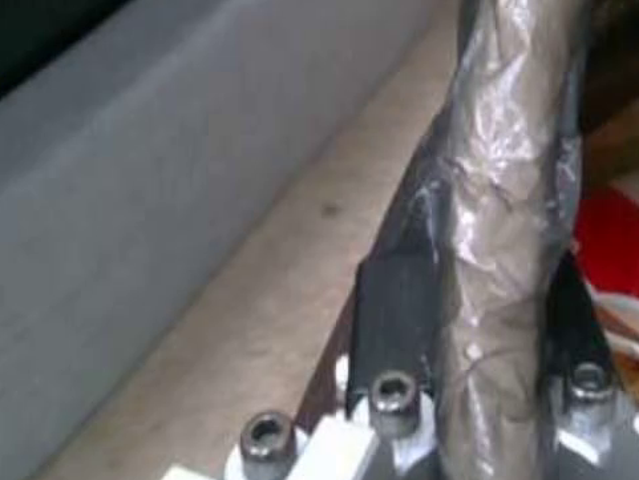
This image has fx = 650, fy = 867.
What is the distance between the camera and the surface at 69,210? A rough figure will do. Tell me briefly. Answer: 43 cm, roughly.
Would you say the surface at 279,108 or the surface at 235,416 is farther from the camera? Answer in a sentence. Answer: The surface at 279,108 is farther.
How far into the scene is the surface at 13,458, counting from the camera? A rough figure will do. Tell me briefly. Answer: 46 cm, roughly.
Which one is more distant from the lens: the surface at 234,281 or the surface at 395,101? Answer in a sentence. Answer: The surface at 395,101 is more distant.
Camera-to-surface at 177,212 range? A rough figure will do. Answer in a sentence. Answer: The surface at 177,212 sits about 51 cm away.
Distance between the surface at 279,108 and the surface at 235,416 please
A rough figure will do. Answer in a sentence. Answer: That's roughly 20 cm.
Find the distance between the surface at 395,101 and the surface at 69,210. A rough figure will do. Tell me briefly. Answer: About 34 cm.
